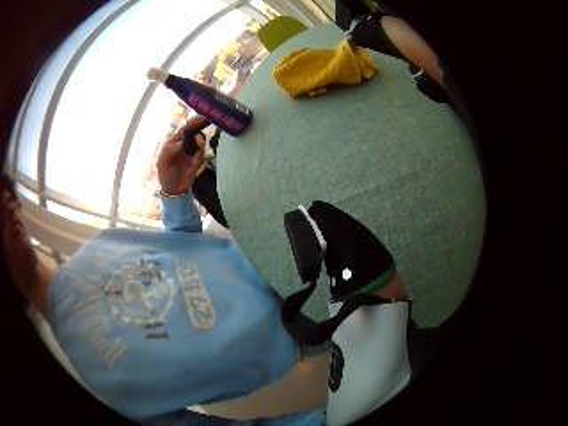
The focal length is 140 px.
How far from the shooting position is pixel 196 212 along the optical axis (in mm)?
375

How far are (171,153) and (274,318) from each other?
1.177 feet

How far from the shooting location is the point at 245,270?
25.8 centimetres

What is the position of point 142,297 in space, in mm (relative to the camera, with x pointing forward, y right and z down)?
(139, -159, 137)

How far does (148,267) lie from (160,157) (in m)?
0.218

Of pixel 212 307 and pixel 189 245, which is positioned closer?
pixel 212 307

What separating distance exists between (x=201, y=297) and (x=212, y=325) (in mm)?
47

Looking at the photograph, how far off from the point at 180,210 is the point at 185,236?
7.1cm

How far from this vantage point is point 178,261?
0.227 m

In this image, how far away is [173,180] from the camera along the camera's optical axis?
28.3 centimetres

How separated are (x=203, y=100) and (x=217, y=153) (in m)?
0.184

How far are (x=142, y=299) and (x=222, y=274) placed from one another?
0.464 feet

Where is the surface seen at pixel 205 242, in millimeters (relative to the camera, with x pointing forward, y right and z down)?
(316, -113, 94)

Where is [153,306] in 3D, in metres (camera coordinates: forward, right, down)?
(0.136, -0.139, 0.145)

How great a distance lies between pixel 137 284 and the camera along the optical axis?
0.496 ft

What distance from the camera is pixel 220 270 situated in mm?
239

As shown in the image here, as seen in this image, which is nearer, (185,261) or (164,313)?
(164,313)

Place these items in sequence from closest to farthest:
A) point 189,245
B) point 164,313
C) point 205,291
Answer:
point 164,313 → point 205,291 → point 189,245

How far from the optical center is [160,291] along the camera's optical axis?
6.28 inches

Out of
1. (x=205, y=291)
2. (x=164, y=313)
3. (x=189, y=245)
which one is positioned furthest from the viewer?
(x=189, y=245)

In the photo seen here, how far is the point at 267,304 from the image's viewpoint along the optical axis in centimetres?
19.5

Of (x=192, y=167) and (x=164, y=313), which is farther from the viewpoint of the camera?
(x=192, y=167)

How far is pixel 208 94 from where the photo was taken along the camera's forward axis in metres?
0.249
